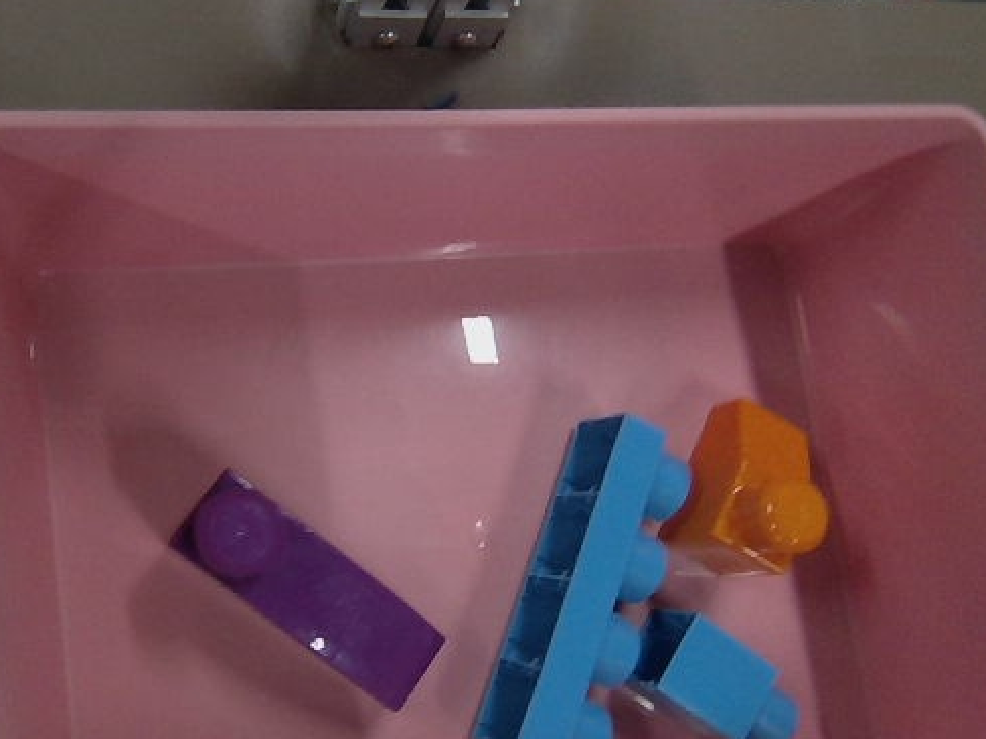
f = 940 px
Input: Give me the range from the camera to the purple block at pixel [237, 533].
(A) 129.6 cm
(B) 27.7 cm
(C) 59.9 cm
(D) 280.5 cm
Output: B
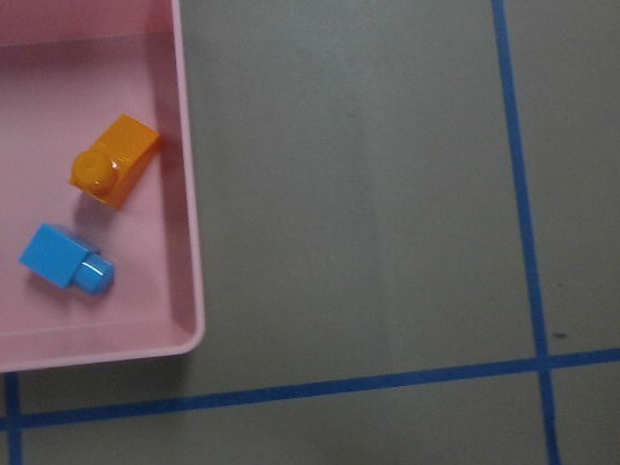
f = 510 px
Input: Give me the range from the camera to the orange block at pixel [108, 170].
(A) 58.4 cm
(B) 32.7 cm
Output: B
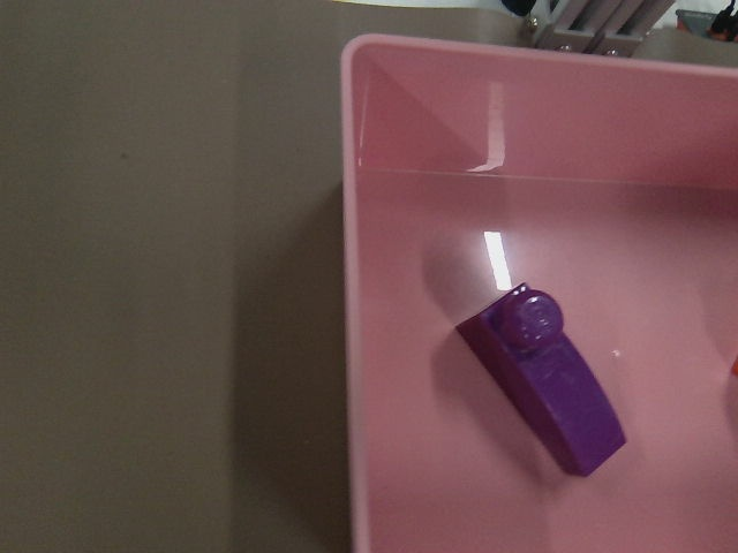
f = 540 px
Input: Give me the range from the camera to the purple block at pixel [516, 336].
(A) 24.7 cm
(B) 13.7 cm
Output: A
